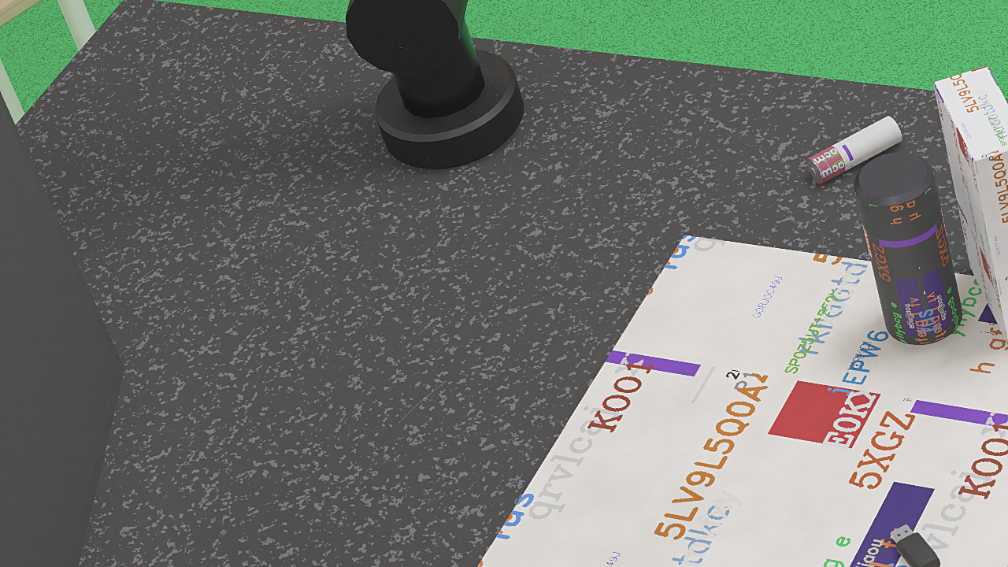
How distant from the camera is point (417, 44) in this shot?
2.298 m

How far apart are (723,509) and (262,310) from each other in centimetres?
44.6

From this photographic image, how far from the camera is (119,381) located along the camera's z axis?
82.90 inches

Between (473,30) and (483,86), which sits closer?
(483,86)

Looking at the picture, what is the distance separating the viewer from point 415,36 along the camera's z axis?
2.293 metres

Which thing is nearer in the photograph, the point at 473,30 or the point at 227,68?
the point at 227,68

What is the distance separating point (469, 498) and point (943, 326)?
341 mm

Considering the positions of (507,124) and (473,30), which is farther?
(473,30)

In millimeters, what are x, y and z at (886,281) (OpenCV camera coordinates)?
(256, -1, 2055)

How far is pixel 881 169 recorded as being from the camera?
202.6 centimetres

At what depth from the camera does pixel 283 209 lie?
2.381 metres

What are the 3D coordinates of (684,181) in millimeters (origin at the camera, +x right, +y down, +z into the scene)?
(135, -76, 2285)

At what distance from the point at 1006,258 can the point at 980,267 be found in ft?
0.230

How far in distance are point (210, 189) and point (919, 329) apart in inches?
24.83

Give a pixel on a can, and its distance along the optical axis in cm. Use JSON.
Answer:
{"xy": [909, 248], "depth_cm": 202.6}

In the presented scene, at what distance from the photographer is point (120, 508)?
2.168 meters

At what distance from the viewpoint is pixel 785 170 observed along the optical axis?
2265 mm

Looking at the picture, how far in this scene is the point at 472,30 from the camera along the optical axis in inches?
160.53
